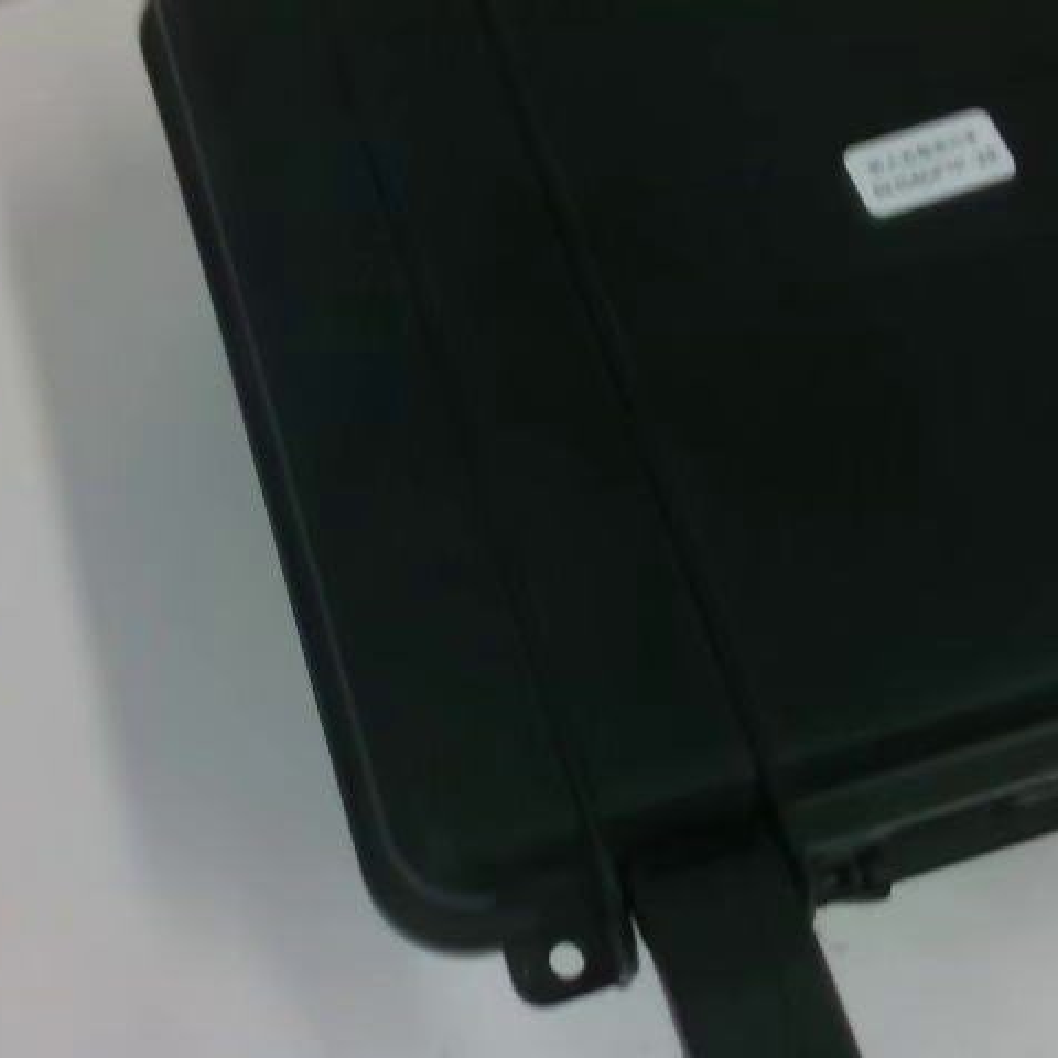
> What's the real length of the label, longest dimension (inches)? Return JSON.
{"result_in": 1.1}
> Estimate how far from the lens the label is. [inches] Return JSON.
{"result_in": 9.8}
